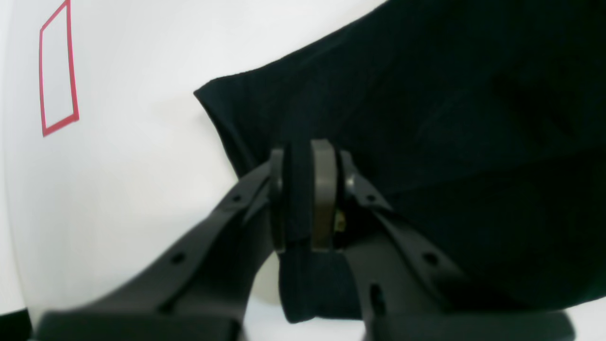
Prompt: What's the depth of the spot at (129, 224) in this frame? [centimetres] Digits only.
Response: 27.1

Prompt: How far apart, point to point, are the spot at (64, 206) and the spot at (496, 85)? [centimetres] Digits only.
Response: 46.9

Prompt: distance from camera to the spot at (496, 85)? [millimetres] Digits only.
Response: 130

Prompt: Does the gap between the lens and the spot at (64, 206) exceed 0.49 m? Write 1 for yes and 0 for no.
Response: 0

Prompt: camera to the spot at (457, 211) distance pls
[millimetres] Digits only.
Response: 138

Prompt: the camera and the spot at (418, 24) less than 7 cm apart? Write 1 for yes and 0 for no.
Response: 0

